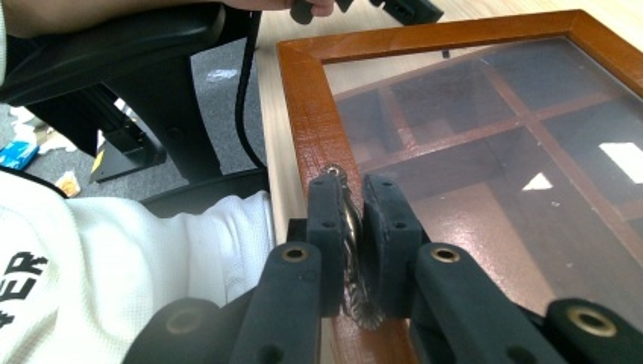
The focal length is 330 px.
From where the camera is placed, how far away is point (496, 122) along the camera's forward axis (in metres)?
0.182

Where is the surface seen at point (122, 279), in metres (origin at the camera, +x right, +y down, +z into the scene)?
(-0.158, 0.078, 0.259)

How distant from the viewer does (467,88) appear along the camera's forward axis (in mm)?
197

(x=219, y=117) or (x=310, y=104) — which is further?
(x=219, y=117)

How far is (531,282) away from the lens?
0.386 feet

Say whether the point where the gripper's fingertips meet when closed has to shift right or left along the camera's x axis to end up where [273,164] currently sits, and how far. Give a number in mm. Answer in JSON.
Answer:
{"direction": "left", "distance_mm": 48}

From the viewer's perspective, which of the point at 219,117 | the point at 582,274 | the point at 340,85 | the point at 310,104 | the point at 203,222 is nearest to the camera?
the point at 582,274

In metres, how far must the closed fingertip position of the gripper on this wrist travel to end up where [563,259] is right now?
0.088

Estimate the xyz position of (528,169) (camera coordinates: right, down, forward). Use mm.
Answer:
(105, -6, 165)

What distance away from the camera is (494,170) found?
165 millimetres

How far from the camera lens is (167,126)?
425 millimetres

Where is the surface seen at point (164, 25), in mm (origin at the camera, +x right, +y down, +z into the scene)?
(-148, -148, 310)

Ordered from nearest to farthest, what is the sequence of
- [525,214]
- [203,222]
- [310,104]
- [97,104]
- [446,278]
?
1. [446,278]
2. [525,214]
3. [310,104]
4. [203,222]
5. [97,104]

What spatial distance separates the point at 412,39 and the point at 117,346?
0.942ft

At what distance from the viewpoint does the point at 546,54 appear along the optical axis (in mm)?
215

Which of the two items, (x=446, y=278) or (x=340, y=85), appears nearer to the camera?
(x=446, y=278)

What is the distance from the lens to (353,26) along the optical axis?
0.362m

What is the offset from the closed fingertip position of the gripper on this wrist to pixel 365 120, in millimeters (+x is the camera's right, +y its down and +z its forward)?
(15, -40, 68)

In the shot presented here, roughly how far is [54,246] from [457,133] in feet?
0.985

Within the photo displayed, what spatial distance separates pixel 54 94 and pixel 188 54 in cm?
16.2

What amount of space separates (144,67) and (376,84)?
27.6 centimetres

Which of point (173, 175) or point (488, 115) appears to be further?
point (173, 175)

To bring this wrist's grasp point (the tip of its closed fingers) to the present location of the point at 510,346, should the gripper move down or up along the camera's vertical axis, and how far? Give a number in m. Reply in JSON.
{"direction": "down", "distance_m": 0.018}

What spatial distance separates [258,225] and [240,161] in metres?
0.978

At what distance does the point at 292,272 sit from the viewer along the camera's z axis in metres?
0.064

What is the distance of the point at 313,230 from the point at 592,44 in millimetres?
245

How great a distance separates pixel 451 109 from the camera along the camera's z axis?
188mm
